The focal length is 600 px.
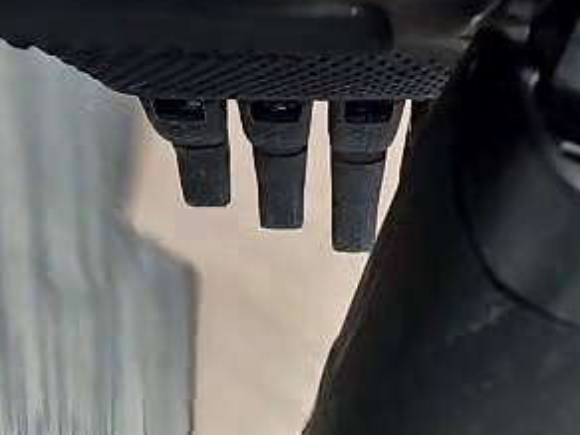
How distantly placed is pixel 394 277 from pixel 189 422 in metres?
0.952

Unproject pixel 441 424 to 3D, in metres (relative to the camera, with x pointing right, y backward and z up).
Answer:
(0.015, -0.061, -0.021)

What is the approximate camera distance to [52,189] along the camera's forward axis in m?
0.712

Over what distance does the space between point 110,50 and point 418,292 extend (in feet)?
0.166

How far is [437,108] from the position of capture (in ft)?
0.194

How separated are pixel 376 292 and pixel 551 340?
0.018m

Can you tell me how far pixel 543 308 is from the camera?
0.053m

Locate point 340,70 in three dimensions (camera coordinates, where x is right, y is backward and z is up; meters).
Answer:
(0.007, -0.085, 0.021)

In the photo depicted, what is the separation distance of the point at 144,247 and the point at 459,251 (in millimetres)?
780

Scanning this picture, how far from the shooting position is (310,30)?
64mm

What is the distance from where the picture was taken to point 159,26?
6.7 centimetres

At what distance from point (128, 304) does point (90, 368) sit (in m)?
0.094

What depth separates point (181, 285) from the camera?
0.861 meters

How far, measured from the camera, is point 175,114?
0.134 metres

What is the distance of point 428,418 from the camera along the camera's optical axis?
0.201ft

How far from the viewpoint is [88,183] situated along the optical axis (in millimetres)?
735

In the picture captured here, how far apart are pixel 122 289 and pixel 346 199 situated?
2.235 ft

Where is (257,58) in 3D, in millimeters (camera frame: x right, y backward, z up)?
(-5, -87, 23)
